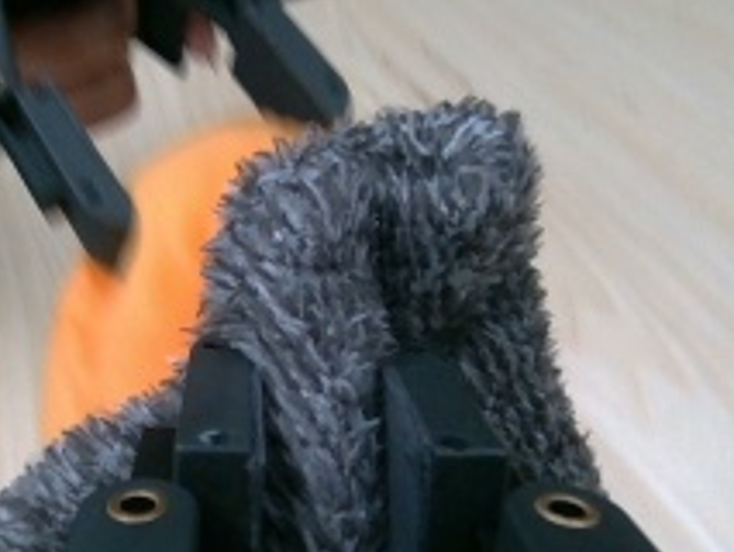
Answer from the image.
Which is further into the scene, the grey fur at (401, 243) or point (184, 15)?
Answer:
Point (184, 15)
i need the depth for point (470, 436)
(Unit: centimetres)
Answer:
~7.2 centimetres
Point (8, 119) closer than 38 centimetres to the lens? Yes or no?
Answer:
Yes
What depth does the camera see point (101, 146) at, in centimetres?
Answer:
~41.7 centimetres
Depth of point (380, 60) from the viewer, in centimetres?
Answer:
~45.5 centimetres
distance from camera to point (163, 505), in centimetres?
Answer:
~6.2 centimetres
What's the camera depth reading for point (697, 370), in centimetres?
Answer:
~27.6 centimetres
